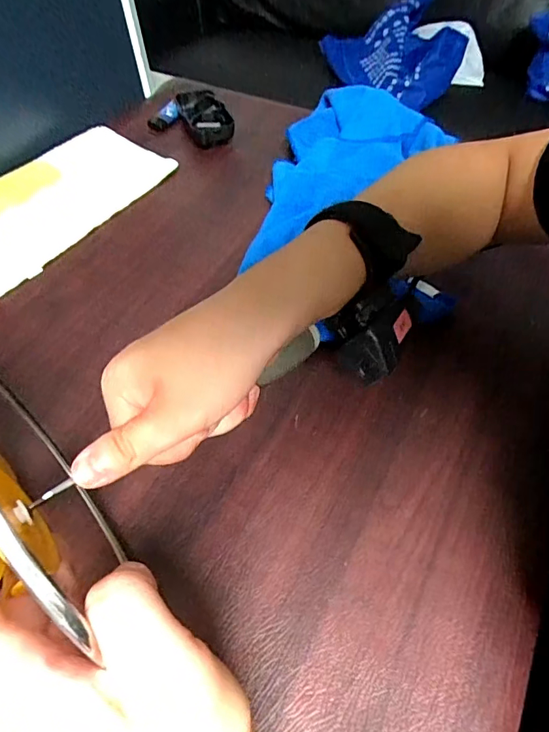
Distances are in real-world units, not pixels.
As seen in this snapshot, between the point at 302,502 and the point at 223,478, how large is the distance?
55 mm

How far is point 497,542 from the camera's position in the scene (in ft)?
0.924

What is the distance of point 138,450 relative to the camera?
20.6cm

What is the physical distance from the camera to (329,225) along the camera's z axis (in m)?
0.247

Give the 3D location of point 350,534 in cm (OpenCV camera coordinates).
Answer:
(4.7, 10.4, 28.3)

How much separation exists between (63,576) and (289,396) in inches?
7.51

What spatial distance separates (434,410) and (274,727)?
0.217 metres

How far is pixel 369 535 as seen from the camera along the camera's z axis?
28.2cm

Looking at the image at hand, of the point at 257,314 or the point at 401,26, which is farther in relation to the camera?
the point at 401,26

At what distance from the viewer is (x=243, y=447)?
0.320 meters

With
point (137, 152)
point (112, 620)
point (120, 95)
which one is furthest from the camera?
point (120, 95)

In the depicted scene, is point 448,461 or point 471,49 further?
point 471,49

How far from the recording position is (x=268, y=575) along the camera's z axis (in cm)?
27.0

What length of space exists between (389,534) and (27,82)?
26.93 inches

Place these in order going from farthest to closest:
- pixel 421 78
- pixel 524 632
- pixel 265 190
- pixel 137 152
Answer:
1. pixel 421 78
2. pixel 137 152
3. pixel 265 190
4. pixel 524 632

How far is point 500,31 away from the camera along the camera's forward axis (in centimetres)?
135.5

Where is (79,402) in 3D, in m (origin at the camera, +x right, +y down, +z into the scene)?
(-0.147, 0.028, 0.345)

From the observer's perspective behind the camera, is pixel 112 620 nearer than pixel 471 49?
Yes

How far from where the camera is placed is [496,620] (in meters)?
0.253

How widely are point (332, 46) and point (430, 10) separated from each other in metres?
0.324

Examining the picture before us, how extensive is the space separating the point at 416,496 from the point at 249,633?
5.14 inches

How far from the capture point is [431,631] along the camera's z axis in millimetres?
251

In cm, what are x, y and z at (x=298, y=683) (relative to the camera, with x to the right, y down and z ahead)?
(1.2, 16.5, 23.8)
